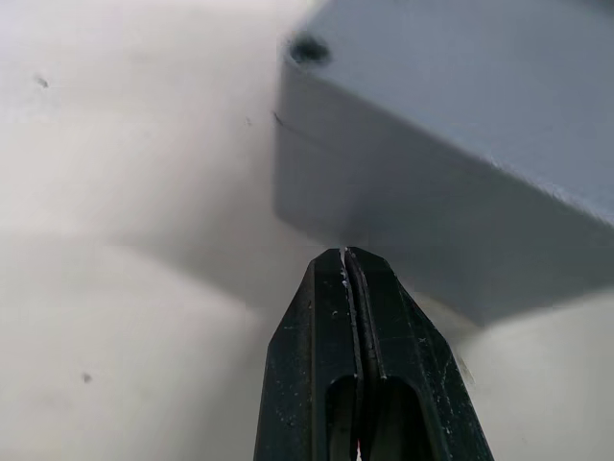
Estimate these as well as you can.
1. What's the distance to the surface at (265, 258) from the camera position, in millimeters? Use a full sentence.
Along the camera's viewing axis, the surface at (265, 258) is 104 millimeters out.
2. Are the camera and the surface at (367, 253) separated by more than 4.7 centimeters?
yep
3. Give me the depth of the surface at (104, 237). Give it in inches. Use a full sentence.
Measured from the camera, the surface at (104, 237) is 4.0 inches away.
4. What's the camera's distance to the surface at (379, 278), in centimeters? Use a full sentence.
Relative to the camera, the surface at (379, 278) sits at a depth of 7.4 centimeters.
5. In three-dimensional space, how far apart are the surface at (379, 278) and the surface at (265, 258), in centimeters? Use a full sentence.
The actual distance between the surface at (379, 278) and the surface at (265, 258) is close to 3.9 centimeters.
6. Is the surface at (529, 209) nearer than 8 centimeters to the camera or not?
yep
